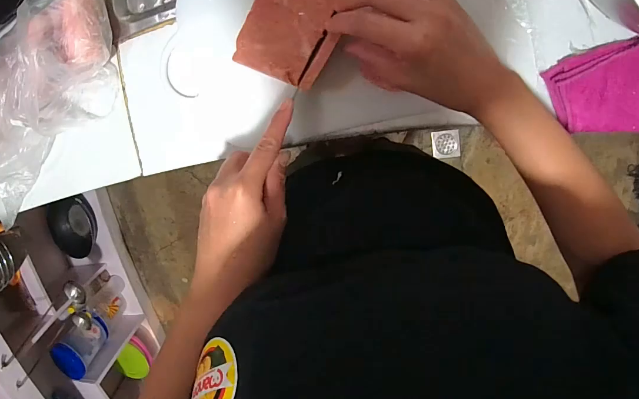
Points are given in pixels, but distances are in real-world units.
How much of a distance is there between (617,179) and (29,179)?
181.2cm

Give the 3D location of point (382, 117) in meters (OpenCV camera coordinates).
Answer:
(0.056, -0.075, 0.318)

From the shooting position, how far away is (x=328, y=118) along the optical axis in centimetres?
31.7

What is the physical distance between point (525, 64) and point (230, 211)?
0.29 metres

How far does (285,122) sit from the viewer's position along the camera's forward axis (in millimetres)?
281

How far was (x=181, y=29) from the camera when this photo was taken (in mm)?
297

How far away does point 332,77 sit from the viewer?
0.30 metres

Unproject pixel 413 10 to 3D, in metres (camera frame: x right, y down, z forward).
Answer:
(0.055, -0.117, 0.194)

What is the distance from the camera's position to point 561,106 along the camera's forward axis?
289mm

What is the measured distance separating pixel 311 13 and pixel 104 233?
1.42m

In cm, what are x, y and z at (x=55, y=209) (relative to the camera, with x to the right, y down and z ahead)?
(-111.9, 1.1, 122.9)

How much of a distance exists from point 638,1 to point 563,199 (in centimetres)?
17.7

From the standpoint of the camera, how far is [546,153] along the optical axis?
0.23 metres

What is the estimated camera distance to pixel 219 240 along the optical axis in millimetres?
265

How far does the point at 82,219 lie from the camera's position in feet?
4.08

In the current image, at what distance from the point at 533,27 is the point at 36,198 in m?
0.60

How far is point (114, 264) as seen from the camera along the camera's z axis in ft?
4.50

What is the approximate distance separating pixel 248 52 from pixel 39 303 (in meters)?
1.26
